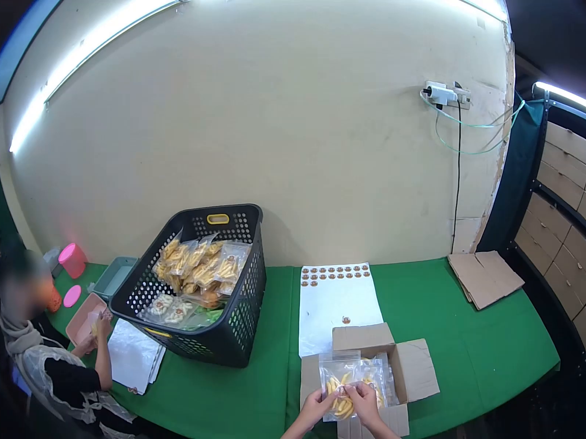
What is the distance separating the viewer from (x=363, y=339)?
596mm

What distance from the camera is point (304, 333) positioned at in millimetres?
740

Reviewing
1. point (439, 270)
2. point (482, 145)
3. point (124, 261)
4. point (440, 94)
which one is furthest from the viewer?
point (124, 261)

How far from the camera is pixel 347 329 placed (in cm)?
65.6

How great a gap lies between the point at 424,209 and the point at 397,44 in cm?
66.4

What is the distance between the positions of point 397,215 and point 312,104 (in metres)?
0.55

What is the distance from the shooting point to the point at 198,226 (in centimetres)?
94.0

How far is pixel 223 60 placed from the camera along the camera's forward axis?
623mm

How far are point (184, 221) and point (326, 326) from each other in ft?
2.34

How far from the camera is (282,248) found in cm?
98.9

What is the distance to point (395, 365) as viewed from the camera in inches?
20.78

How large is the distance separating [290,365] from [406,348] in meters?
0.38

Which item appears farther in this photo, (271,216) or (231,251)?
(271,216)

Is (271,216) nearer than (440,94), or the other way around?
(440,94)

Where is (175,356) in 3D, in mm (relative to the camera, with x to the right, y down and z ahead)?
(-451, 507, 643)

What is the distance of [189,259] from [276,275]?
40.6 cm

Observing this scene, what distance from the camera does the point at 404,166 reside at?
745 millimetres

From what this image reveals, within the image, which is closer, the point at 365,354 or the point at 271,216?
the point at 365,354

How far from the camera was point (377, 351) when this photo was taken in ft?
1.95

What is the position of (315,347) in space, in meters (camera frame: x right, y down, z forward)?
(0.070, 0.441, 0.680)

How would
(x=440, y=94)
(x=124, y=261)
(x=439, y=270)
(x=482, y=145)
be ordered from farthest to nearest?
(x=124, y=261) > (x=439, y=270) > (x=482, y=145) > (x=440, y=94)

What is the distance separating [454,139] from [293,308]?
0.91m

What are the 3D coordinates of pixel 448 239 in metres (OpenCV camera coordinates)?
(0.751, 0.096, 0.900)
